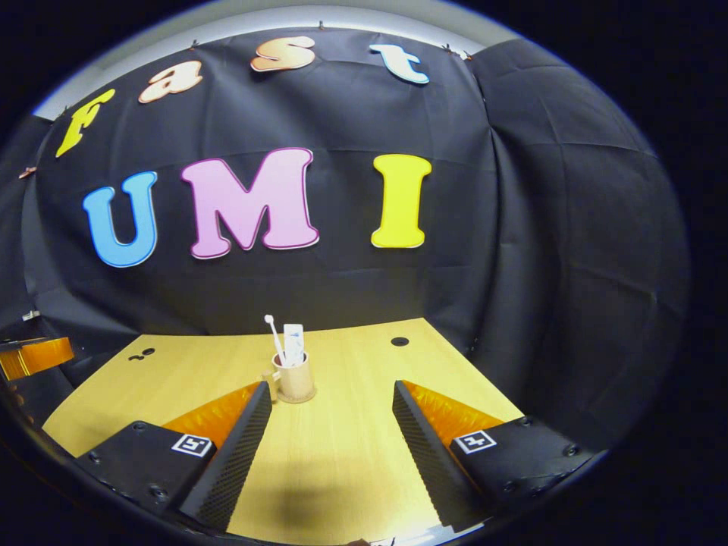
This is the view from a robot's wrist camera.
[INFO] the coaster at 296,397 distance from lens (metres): 0.446
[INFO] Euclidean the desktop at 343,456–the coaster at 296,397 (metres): 0.197
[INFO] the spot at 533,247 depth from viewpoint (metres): 0.625
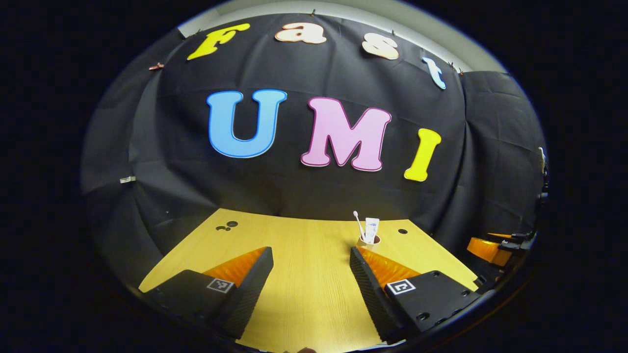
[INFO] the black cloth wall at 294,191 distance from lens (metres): 0.663
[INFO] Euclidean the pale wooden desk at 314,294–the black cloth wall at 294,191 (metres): 0.464
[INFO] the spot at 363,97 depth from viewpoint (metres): 0.535
